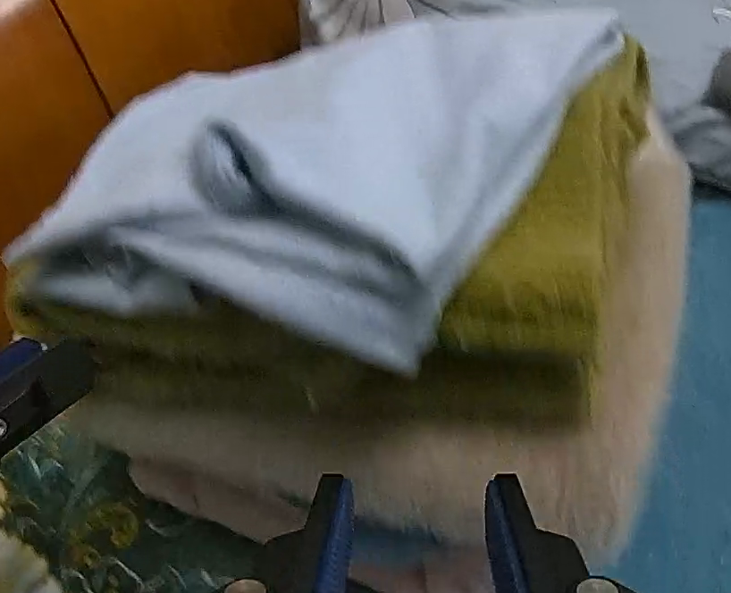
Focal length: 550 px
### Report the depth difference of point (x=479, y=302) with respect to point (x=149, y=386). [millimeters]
roughly -70 millimeters

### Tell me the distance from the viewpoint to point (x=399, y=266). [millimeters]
roughly 108 millimeters

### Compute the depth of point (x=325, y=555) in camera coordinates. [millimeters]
roughly 84 millimeters

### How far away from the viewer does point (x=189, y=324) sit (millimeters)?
roughly 147 millimeters

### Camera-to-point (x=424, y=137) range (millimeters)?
roughly 135 millimeters

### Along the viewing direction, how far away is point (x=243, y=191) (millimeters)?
roughly 122 millimeters

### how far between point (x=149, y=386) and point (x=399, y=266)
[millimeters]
roughly 119 millimeters

